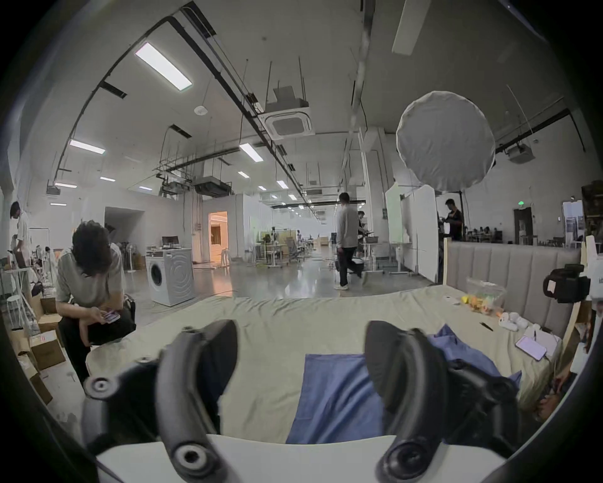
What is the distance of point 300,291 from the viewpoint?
10.262 feet

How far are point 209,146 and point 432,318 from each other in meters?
8.418

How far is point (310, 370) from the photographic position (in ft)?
1.594

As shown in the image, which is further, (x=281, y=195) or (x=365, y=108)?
(x=281, y=195)

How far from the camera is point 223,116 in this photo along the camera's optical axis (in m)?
4.652

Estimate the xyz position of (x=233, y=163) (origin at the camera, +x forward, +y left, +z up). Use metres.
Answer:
(7.519, 3.231, 3.717)

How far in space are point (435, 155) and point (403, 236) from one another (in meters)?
2.967

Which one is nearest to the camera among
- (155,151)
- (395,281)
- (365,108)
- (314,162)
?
(395,281)

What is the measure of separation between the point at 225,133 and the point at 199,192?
8.770ft

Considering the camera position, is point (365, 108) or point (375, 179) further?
point (375, 179)

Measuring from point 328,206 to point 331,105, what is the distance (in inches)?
171.24

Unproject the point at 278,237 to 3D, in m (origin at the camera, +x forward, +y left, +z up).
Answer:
(7.296, 0.961, 0.182)

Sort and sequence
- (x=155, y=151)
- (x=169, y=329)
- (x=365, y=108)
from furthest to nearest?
1. (x=155, y=151)
2. (x=365, y=108)
3. (x=169, y=329)

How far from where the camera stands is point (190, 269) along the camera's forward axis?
8.292 feet

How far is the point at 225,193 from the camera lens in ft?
23.752

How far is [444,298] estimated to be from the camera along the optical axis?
889 mm

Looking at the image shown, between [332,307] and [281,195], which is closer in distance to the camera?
[332,307]

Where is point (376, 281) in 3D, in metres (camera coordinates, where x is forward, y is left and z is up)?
(3.314, -1.490, -0.775)

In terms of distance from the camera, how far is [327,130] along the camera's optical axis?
6.025 m

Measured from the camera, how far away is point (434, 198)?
7.801ft

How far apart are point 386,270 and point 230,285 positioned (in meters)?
3.659

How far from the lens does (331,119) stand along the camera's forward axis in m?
5.355

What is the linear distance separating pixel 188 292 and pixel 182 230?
5.689 m
